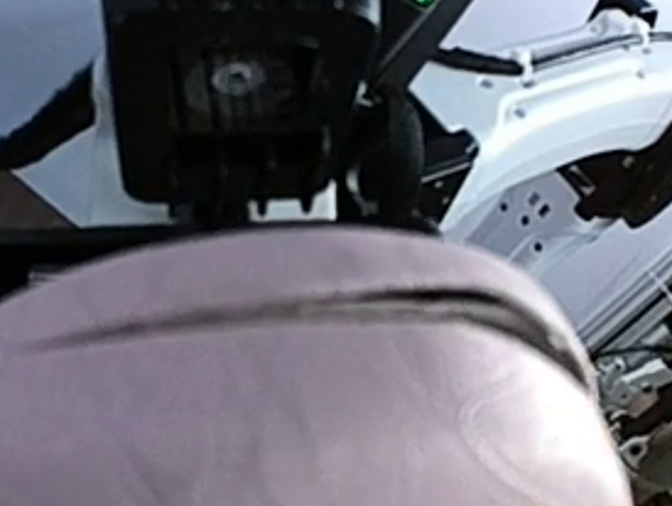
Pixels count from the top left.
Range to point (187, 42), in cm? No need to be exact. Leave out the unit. 10
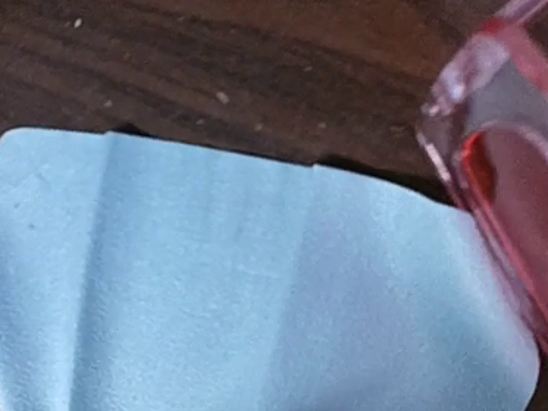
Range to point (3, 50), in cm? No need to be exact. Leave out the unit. 11
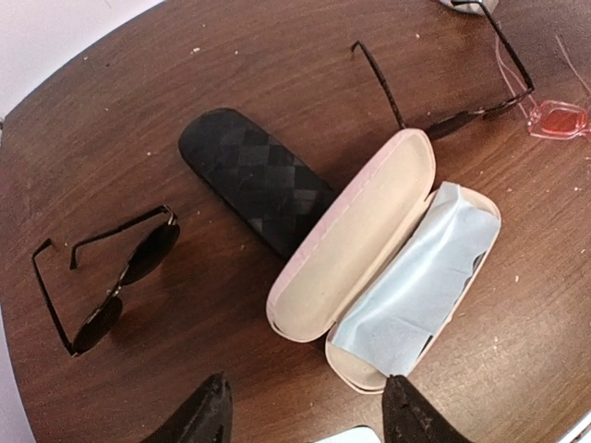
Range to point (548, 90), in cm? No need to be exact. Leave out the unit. 25
